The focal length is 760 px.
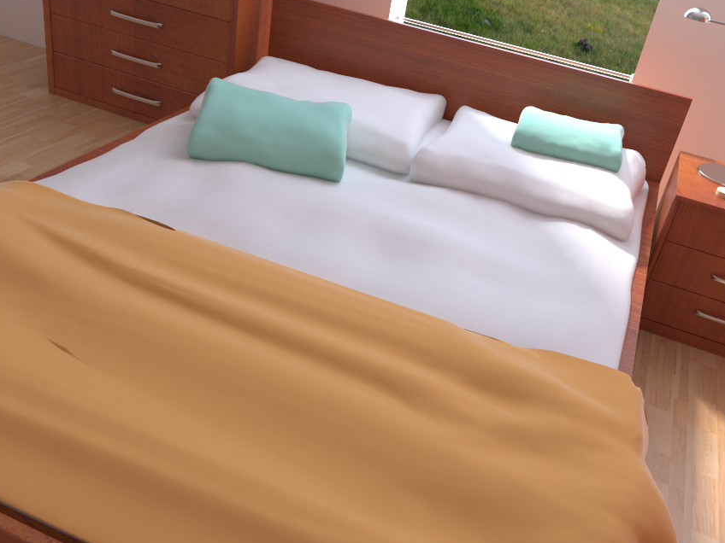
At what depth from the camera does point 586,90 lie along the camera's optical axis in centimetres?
238

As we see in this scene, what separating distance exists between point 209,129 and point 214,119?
30 mm

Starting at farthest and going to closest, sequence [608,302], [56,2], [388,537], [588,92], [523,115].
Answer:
1. [56,2]
2. [588,92]
3. [523,115]
4. [608,302]
5. [388,537]

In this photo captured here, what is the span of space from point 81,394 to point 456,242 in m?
0.93

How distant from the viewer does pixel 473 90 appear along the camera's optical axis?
8.25 ft

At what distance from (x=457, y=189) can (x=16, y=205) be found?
1087 millimetres

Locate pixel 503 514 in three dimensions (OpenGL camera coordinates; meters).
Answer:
(0.20, -0.35, -1.08)

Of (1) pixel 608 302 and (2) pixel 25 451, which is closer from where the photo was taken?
(2) pixel 25 451

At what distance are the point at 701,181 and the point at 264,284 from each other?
4.28 feet

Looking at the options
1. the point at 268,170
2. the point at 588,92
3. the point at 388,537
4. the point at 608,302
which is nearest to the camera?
the point at 388,537

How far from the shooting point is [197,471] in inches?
42.1

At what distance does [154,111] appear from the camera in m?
2.85

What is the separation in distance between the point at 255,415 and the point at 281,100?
114 cm

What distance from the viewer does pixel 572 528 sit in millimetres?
1073

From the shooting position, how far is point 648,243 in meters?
2.03

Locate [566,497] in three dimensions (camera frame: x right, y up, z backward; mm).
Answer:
(301, -334, -1116)

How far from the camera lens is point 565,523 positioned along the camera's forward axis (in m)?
1.08

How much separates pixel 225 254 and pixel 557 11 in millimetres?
3621

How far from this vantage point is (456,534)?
106 centimetres

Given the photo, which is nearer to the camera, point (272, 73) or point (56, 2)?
point (272, 73)

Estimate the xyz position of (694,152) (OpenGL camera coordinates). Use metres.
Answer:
(1.14, 0.41, -2.58)

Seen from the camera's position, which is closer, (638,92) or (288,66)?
(638,92)

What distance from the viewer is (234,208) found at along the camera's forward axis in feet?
5.78
